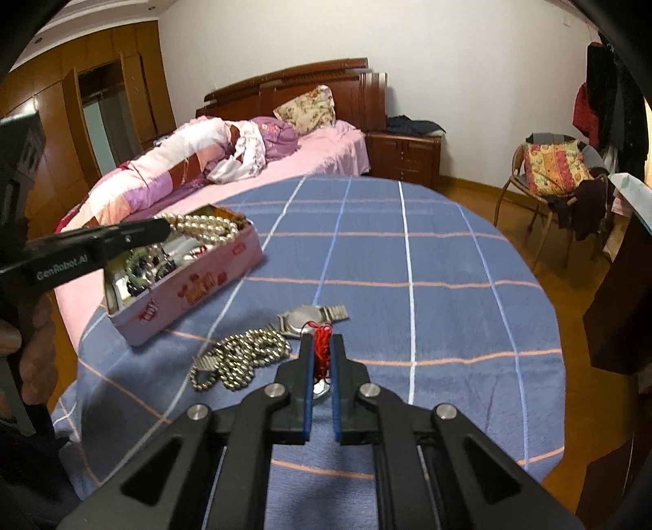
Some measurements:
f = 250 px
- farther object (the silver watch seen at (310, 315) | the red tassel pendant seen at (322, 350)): The silver watch.
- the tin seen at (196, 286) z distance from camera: 9.7 in.
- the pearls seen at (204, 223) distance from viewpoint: 6.9 in.
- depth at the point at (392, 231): 12.1 in.
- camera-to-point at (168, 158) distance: 33.4 in.
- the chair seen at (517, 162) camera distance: 37.1 in.
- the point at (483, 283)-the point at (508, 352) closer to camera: The point at (508, 352).
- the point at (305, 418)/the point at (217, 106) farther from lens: The point at (217, 106).
